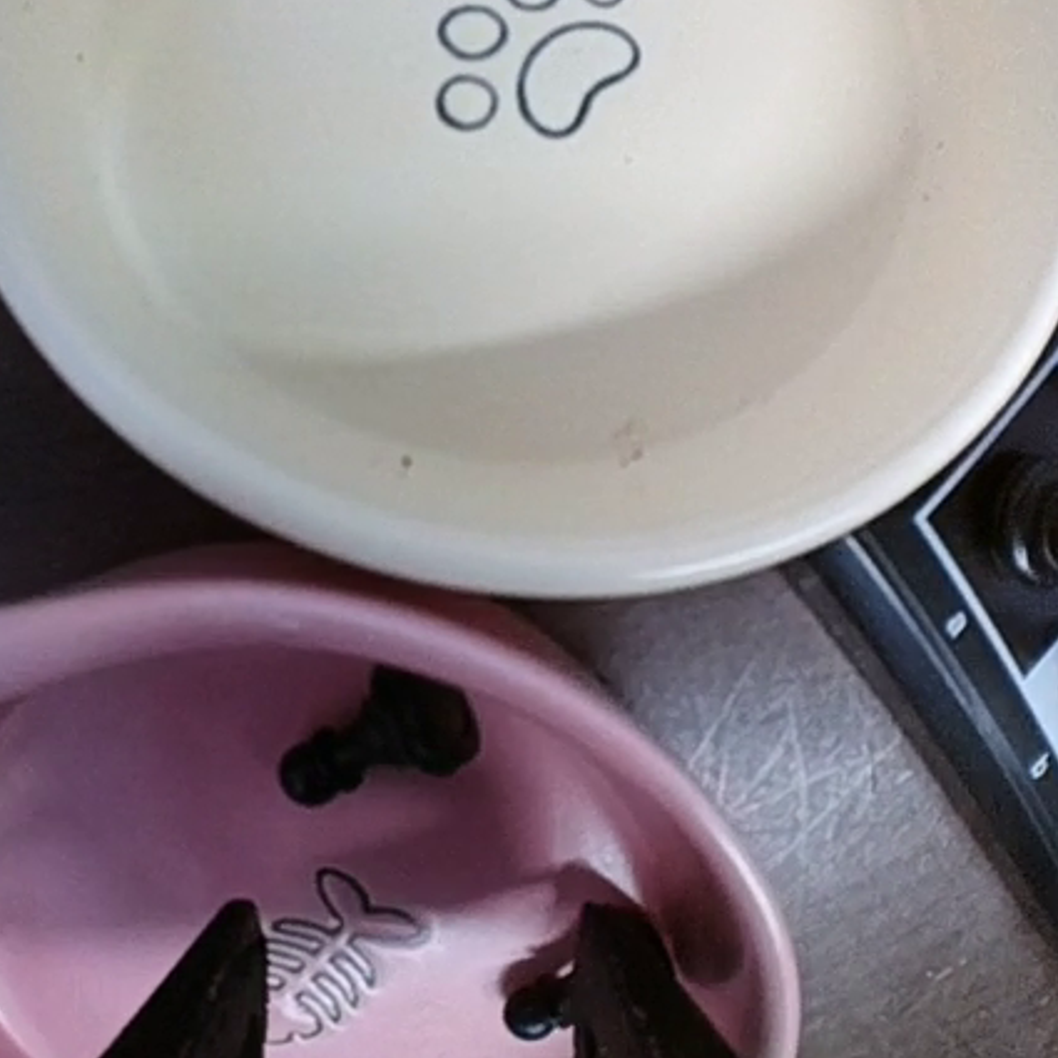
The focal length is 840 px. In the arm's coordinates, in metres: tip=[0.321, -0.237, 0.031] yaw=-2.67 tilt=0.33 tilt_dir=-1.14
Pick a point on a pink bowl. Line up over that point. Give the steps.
Pink bowl: pixel (38, 797)
Spot straight below the gripper: (422, 892)
Error right in the image: about -0.052 m
Error up in the image: about 0.012 m
Image right, in the arm's axes = (cos(yaw), sin(yaw)) = (cos(-2.67), sin(-2.67)) = (-0.891, -0.454)
Image up, in the arm's axes = (-sin(yaw), cos(yaw)) = (0.454, -0.891)
Move = error right * image right + error up * image up = -0.052 * (-0.891, -0.454) + 0.012 * (0.454, -0.891) = (0.052, 0.013) m
Target = tip + move = (0.321, -0.237) + (0.052, 0.013) = (0.373, -0.224) m
Distance to move = sqrt(0.052^2 + 0.013^2) = 0.054 m
Lined up before moving (within 0.02 m)? 0.054 >= 0.02, so no
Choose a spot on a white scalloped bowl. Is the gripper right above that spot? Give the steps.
White scalloped bowl: pixel (531, 237)
Spot straight below the gripper: (422, 892)
Error right in the image: about 0.013 m
Error up in the image: about 0.084 m
Image right, in the arm's axes = (cos(yaw), sin(yaw)) = (cos(-2.67), sin(-2.67)) = (-0.891, -0.454)
Image up, in the arm's axes = (-sin(yaw), cos(yaw)) = (0.454, -0.891)
Move = error right * image right + error up * image up = 0.013 * (-0.891, -0.454) + 0.084 * (0.454, -0.891) = (0.027, -0.081) m
Target = tip + move = (0.321, -0.237) + (0.027, -0.081) = (0.348, -0.318) m
Distance to move = sqrt(0.027^2 + (-0.081)^2) = 0.085 m
Lined up (within 0.02 m)? 0.085 >= 0.02, so no
